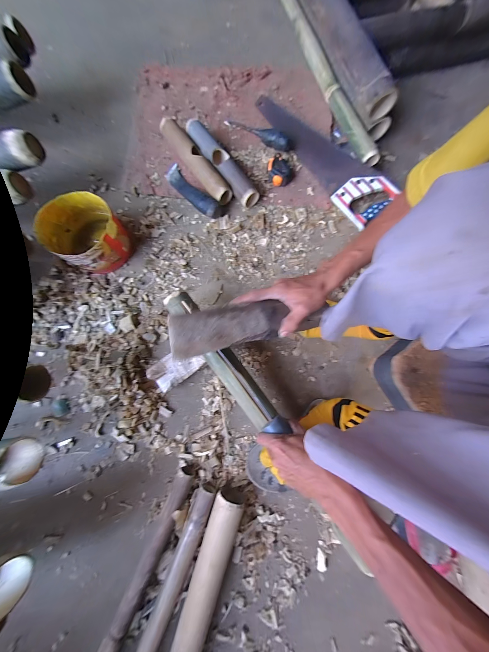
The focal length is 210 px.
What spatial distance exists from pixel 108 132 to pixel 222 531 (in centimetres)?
104.5

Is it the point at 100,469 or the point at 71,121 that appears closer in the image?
the point at 100,469

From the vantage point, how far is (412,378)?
15.74 inches

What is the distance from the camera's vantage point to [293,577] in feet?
1.379

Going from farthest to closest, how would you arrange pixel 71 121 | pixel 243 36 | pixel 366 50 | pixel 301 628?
pixel 243 36 > pixel 71 121 > pixel 366 50 > pixel 301 628

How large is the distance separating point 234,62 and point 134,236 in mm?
736

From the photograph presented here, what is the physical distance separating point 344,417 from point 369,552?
16.1 cm

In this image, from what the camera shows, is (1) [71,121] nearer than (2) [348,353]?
No

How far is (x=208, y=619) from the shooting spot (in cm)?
38.5

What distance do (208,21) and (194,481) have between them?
136.5 cm

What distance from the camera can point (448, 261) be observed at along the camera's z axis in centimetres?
12.2

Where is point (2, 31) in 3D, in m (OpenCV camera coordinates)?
(-0.518, -0.632, 0.449)

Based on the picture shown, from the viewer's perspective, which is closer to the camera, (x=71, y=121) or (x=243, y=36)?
(x=71, y=121)

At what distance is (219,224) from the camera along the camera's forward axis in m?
0.561

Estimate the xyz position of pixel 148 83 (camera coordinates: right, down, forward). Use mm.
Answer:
(-294, -740, 638)

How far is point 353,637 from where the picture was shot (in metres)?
0.406

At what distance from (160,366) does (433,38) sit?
1075 millimetres

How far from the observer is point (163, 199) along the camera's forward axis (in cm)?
57.2

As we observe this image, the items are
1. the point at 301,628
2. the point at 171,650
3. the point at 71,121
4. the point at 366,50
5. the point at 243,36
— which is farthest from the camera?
the point at 243,36

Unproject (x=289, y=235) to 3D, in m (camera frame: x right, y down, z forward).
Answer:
(0.119, -0.240, 0.555)

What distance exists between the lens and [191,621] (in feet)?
1.182

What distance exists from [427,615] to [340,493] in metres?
0.095

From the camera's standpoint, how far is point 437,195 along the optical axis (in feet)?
0.418
